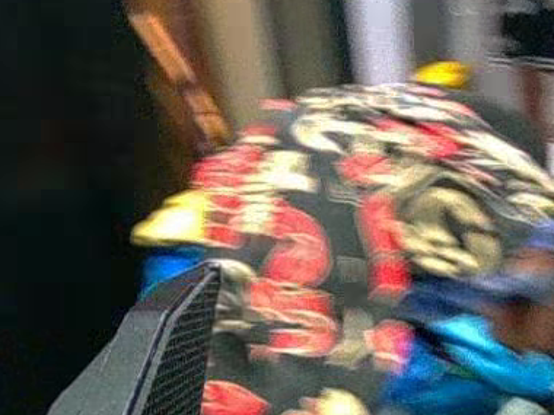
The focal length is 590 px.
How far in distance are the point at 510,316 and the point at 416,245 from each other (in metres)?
0.070

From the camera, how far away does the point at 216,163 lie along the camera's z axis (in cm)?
44.9

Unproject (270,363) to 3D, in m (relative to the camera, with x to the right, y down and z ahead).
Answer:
(-0.003, 0.083, 0.318)

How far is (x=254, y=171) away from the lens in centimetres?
41.7

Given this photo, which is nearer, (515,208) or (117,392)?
(117,392)

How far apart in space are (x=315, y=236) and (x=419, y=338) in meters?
0.086

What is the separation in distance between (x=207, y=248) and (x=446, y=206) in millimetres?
158

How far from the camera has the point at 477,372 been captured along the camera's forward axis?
318 millimetres

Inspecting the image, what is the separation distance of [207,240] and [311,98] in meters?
0.159

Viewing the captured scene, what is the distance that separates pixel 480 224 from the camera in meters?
0.364

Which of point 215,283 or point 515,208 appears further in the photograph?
point 515,208

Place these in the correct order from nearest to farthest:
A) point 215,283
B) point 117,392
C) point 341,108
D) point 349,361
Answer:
point 117,392
point 215,283
point 349,361
point 341,108

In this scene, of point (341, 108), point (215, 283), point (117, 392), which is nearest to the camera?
point (117, 392)

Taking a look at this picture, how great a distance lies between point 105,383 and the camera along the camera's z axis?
0.078m

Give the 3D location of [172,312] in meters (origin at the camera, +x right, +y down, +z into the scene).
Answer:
(-0.015, 0.016, 0.091)

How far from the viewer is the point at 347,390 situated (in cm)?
31.1

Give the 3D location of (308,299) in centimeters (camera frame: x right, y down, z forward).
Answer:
(1.8, 5.3, 34.1)

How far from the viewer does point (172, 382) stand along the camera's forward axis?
3.38 inches

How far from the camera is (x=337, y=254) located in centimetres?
35.5

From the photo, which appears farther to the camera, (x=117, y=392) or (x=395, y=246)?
(x=395, y=246)

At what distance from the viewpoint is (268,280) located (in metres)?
0.350

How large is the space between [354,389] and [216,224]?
15.0 centimetres

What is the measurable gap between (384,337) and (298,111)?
0.206 m
